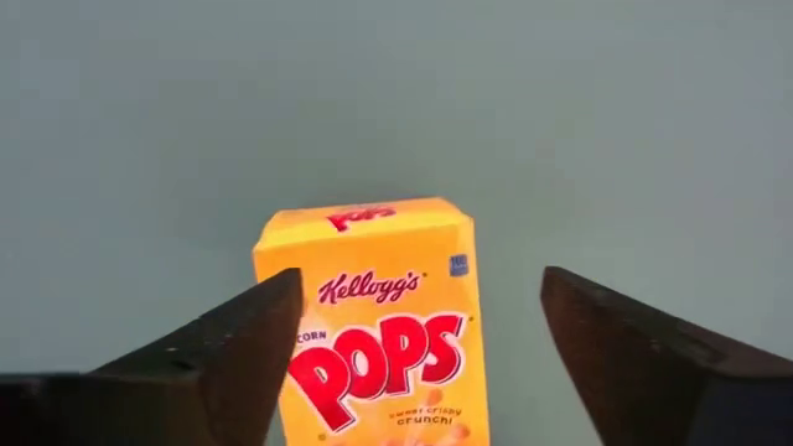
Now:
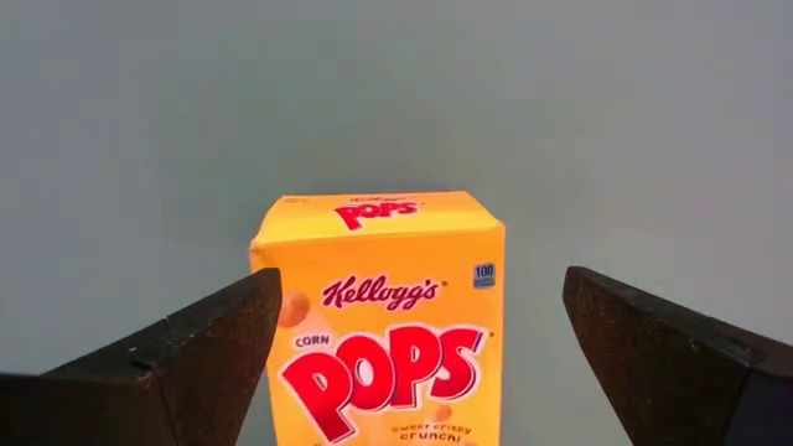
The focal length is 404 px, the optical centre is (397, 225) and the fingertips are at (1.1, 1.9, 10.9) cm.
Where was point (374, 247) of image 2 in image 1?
[361, 246]
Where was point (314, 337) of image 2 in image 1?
[312, 333]
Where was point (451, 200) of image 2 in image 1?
[426, 203]
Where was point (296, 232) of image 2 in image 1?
[293, 237]
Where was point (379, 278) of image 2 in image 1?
[367, 273]
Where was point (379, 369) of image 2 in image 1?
[373, 359]
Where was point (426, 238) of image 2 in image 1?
[406, 235]
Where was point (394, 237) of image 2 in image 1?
[378, 236]
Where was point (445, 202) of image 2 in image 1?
[421, 205]
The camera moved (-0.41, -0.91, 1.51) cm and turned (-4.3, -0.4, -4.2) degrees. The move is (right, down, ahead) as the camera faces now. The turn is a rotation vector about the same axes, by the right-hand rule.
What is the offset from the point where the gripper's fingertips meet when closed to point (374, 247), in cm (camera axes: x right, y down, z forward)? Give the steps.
Same point in image 1: (361, 246)
Lens distortion: small
Without the rotation = (361, 246) rotated by (4.3, 0.4, 4.2) degrees = (364, 213)
Shift in y = 213 − 247 = -34 px
Pixels from centre = 213 − 225 = -12 px
Depth = (focal length × move down − pixels from centre × move ahead) / shift = (404 × (-0.91) − (-12) × 1.51) / (-34) = (-367.64 − (-18.12)) / (-34) = -349.52 / (-34) = 10.3 cm
Right of the camera = (x − centre x) × depth / focal length = (374 − 397) × 10.3 / 404 = -0.6 cm
Down from the camera = (y − centre y) × depth / focal length = (247 − 225) × 10.3 / 404 = 0.6 cm
From the fingertips = (right, down, depth) − fingertips = (-0.6, 0.6, 10.3) − (1.1, 1.9, 10.9) = (-1.7, -1.3, -0.6) cm
Between the fingers? maybe
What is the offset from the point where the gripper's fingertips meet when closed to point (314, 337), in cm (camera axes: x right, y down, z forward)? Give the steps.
Same point in image 1: (312, 333)
Lens distortion: small
Without the rotation = (312, 333) rotated by (4.3, 0.4, 4.2) degrees = (310, 295)
Shift in y = 295 − 337 = -42 px
Pixels from centre = 295 − 225 = 70 px
Depth = (focal length × move down − pixels from centre × move ahead) / shift = (404 × (-0.91) − 70 × 1.51) / (-42) = (-367.64 − 105.7) / (-42) = -473.34 / (-42) = 11.3 cm
Right of the camera = (x − centre x) × depth / focal length = (314 − 397) × 11.3 / 404 = -2.3 cm
Down from the camera = (y − centre y) × depth / focal length = (337 − 225) × 11.3 / 404 = 3.1 cm
From the fingertips = (right, down, depth) − fingertips = (-2.3, 3.1, 11.3) − (1.1, 1.9, 10.9) = (-3.4, 1.2, 0.4) cm
Between the fingers? maybe
